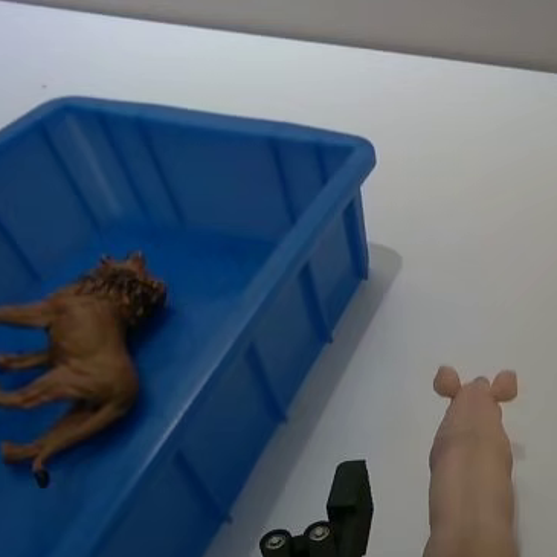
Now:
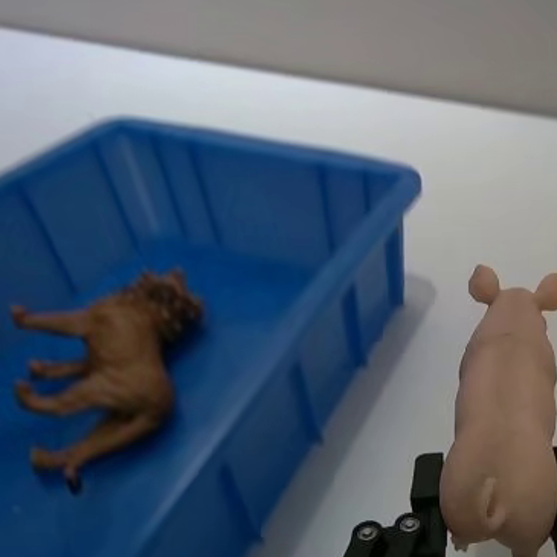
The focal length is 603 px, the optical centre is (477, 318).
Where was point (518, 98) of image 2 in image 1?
[486, 50]
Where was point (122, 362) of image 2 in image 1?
[84, 353]
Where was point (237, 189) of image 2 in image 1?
[192, 167]
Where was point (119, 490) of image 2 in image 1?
[91, 477]
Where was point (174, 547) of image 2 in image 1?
[135, 537]
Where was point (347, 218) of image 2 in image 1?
[305, 192]
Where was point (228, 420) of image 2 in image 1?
[179, 413]
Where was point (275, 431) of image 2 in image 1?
[235, 416]
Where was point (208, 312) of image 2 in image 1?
[172, 293]
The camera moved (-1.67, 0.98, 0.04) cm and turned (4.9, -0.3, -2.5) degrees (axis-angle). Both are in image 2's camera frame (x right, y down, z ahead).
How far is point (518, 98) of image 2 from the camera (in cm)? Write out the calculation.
In image 1: (486, 50)
Lens distortion: small
With the camera's turn undone = (486, 50) rotated by (-4.9, 0.3, 2.5) degrees = (499, 110)
Shift in x = 499 - 518 = -19 px
Pixels from centre = 499 - 477 = 22 px
Depth = (focal length * move right - pixels from centre * move ahead) / shift = (603 * (-1.67) - 22 * 0.04) / (-19) = (-1007.01 - 0.88) / (-19) = -1007.89 / (-19) = 53.0 cm
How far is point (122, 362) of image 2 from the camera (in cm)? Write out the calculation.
In image 1: (84, 353)
Lens distortion: small
With the camera's turn undone = (84, 353) rotated by (-4.9, 0.3, 2.5) degrees = (83, 388)
Shift in x = 83 - 122 = -39 px
Pixels from centre = 83 - 477 = -394 px
Depth = (focal length * move right - pixels from centre * move ahead) / shift = (603 * (-1.67) - (-394) * 0.04) / (-39) = (-1007.01 - (-15.76)) / (-39) = -991.25 / (-39) = 25.4 cm
